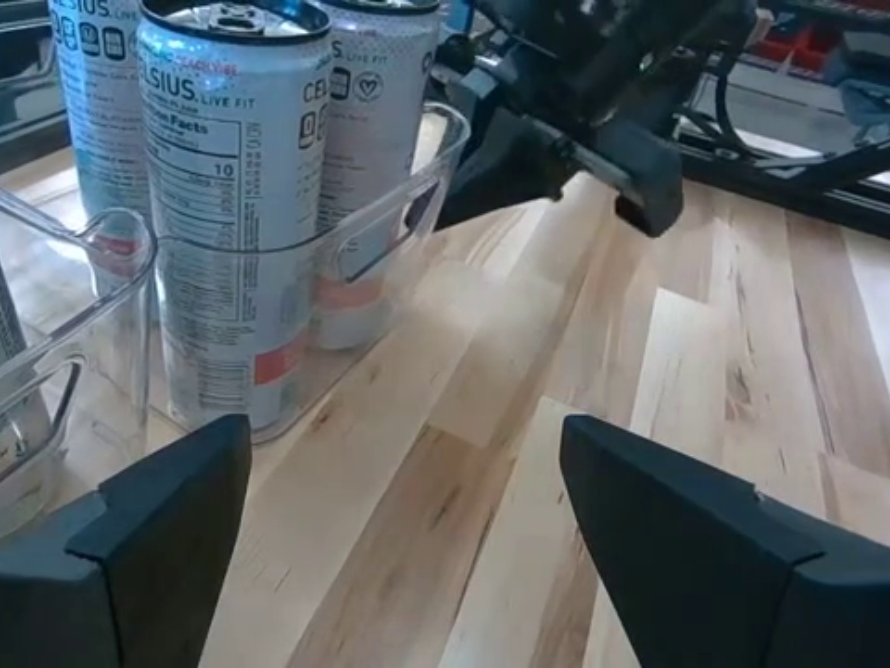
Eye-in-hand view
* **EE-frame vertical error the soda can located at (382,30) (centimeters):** up 8.4
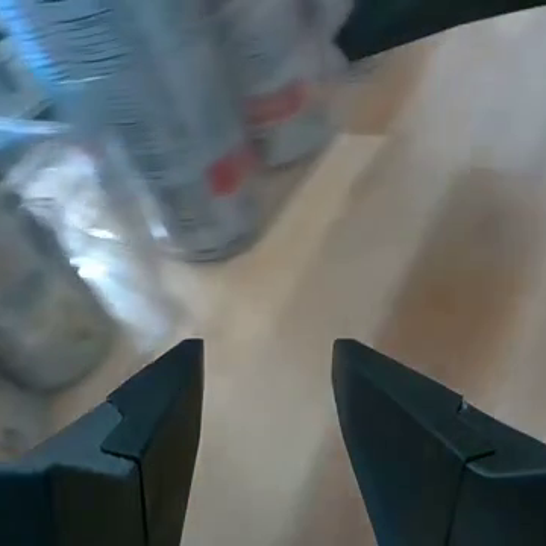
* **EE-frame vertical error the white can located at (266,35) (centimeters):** up 8.4
